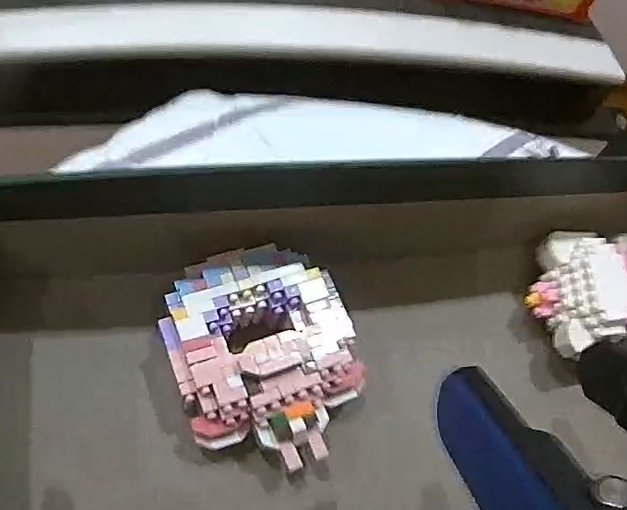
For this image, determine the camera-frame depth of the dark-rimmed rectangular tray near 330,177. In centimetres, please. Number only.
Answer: 14.7
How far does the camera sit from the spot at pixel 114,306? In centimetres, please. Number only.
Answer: 16.4
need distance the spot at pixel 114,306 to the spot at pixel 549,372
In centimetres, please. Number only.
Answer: 15.1
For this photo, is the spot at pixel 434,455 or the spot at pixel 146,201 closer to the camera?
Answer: spot at pixel 146,201
